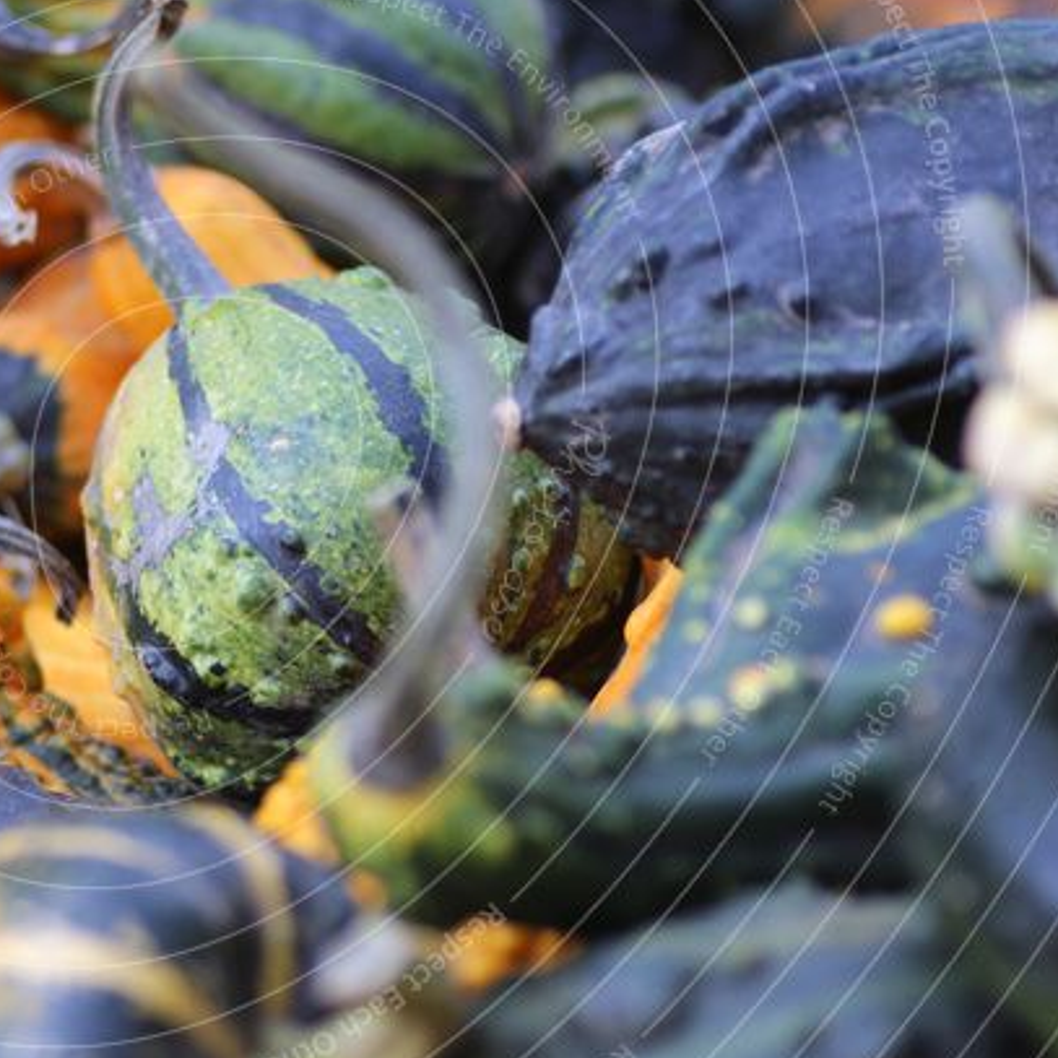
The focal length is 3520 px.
nearer to lens (the spot at pixel (375,258) / the spot at pixel (934,308)):
spot at pixel (934,308)
the green striped gourd @ (287,487) camera distance (inches):
22.4
distance camera to the spot at pixel (726,669) (inches):
19.1
the spot at pixel (791,518) depth estimate (inches):
19.5
the green striped gourd @ (287,487) ↔ the spot at pixel (791,518) distance (inches):
3.9
measured distance the spot at pixel (726,669) to the spot at pixel (934,308) (inches):
2.8
